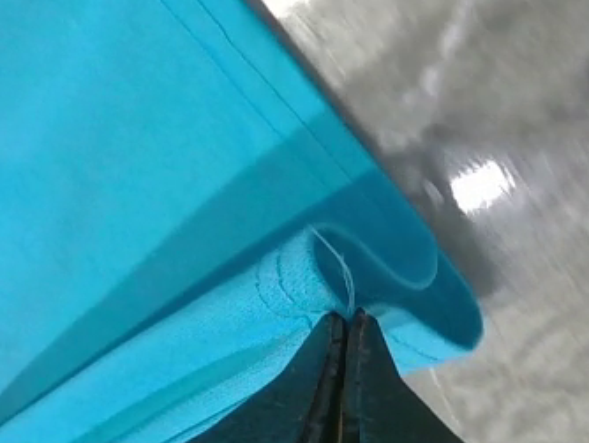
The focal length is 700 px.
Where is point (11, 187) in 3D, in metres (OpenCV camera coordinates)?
(-0.091, -0.011, 0.237)

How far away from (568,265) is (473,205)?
0.032 meters

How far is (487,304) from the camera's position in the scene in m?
0.201

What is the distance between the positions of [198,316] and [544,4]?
0.420ft

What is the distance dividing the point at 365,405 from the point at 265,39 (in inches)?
4.68

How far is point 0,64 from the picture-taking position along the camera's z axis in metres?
0.214

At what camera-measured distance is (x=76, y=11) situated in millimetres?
199

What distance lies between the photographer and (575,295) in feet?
0.624

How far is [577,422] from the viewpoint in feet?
0.690

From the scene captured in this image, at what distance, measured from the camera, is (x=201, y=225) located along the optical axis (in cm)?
21.8

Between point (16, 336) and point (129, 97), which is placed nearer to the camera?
point (129, 97)

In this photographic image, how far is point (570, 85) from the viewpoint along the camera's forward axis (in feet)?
0.541

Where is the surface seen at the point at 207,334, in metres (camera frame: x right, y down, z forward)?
(-0.025, 0.033, 0.207)

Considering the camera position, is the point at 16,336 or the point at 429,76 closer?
the point at 429,76

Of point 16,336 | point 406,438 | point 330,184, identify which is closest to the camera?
point 406,438

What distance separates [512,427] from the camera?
0.720ft

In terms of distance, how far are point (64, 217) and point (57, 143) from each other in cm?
2.6

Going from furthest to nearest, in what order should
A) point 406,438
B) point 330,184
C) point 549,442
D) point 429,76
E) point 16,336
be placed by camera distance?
point 16,336 > point 549,442 > point 330,184 > point 429,76 > point 406,438

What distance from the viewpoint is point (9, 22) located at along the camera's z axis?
0.207m

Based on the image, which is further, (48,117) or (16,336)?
(16,336)

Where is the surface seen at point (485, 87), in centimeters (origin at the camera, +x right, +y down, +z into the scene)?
(4.8, -3.4, 17.2)

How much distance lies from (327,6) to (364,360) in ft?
0.329

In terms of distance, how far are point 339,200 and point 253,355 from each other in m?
0.056
